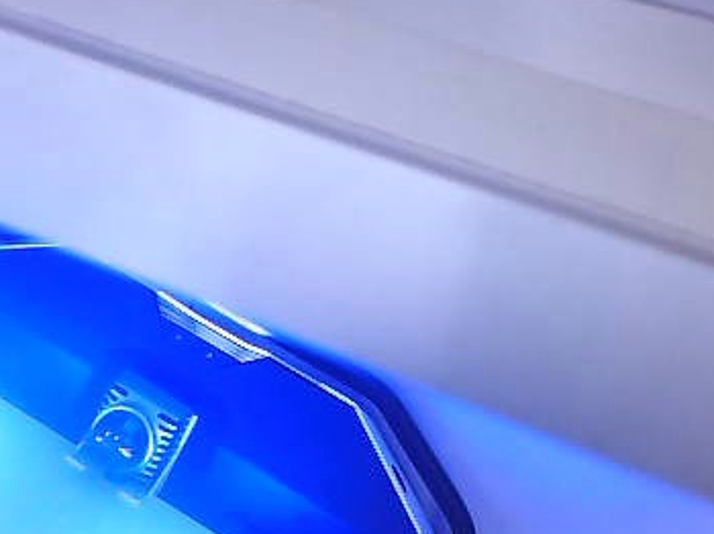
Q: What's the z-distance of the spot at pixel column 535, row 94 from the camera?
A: 18 centimeters
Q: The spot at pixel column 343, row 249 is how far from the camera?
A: 9 centimeters
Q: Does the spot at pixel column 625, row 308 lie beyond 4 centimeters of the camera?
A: yes
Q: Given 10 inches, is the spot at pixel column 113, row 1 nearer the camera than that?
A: yes
